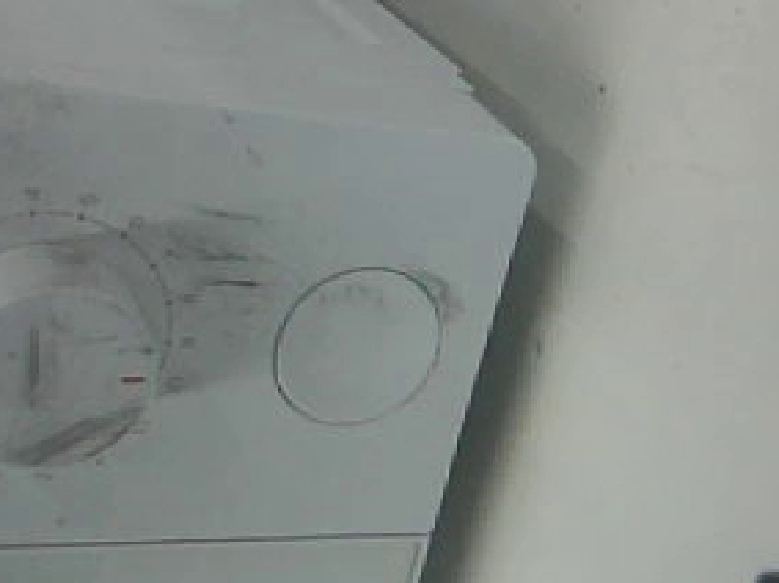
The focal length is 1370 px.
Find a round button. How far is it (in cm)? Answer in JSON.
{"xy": [359, 347], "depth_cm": 27.1}
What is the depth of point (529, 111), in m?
0.304
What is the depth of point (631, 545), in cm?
26.1
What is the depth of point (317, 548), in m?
0.292
